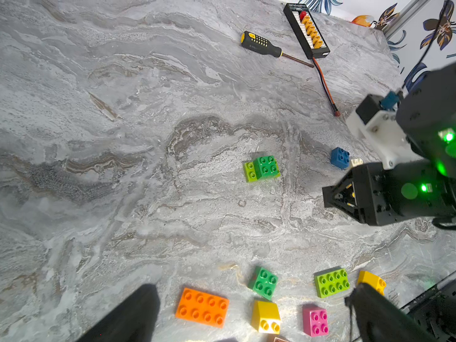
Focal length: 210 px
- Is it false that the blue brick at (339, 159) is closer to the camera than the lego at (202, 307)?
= yes
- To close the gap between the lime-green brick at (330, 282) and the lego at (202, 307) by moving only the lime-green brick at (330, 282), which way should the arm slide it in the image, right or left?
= left
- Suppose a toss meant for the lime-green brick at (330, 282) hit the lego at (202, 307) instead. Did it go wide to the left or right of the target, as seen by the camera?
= left
